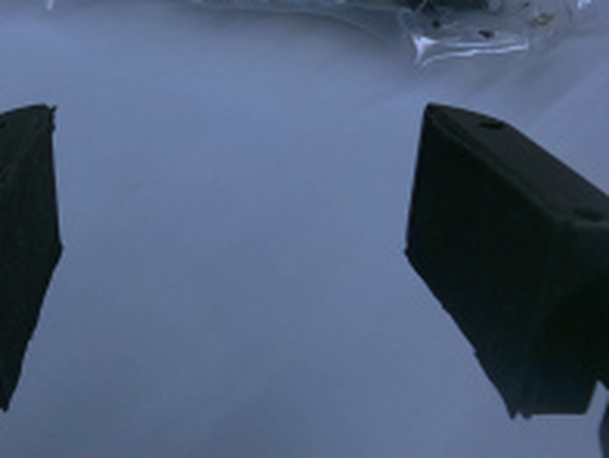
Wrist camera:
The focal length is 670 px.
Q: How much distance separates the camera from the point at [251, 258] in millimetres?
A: 181 mm.
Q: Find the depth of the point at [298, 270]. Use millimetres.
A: 183 mm.
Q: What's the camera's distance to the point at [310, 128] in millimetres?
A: 210 mm.
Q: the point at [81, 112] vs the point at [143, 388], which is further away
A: The point at [81, 112].
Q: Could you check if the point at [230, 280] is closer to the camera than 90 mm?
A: No.
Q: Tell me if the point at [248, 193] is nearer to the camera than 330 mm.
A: Yes.
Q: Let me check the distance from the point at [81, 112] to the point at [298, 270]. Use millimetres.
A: 80 mm.
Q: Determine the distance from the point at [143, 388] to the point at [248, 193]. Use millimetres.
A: 63 mm.
